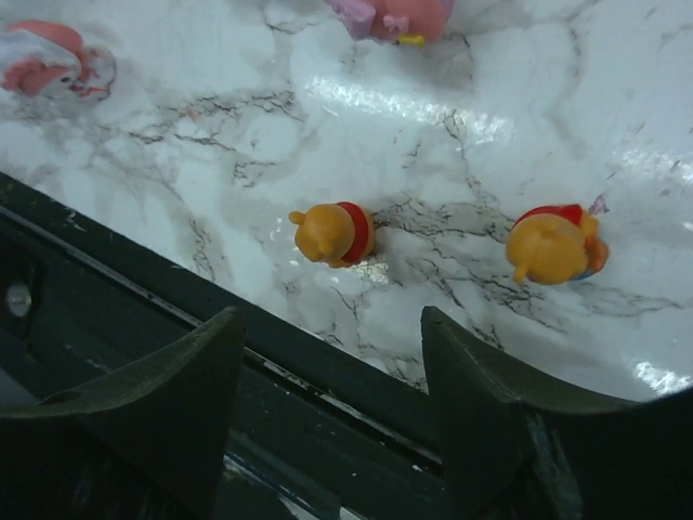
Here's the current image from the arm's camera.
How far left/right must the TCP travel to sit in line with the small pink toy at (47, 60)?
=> Close to 6.3 in left.
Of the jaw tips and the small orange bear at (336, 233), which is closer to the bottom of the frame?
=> The jaw tips are nearer the bottom of the frame than the small orange bear at (336, 233).
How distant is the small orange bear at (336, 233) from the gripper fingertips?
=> Close to 1.6 in.
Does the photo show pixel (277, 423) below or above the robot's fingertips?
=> Pixel (277, 423) appears below the robot's fingertips in the photo.
